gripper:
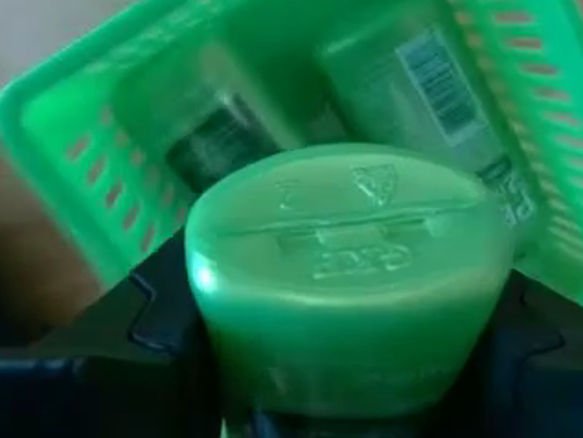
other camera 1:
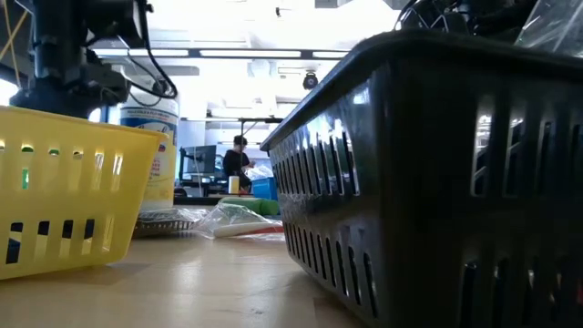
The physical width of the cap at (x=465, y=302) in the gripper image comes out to 3.4 centimeters.
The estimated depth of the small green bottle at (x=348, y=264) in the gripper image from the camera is 6.4 centimeters.
